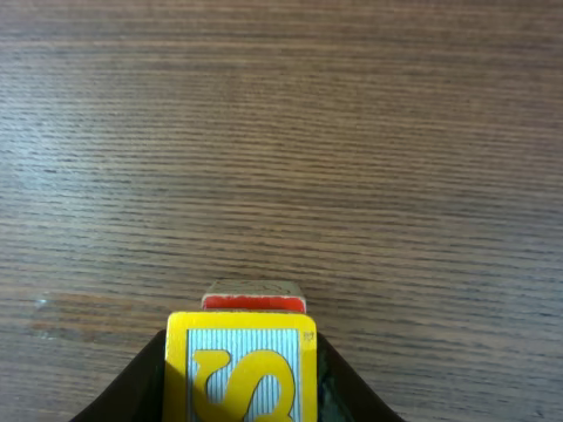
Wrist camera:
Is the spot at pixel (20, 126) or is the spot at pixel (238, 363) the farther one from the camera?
The spot at pixel (20, 126)
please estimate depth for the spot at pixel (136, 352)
135 mm
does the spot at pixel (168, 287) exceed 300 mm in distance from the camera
No
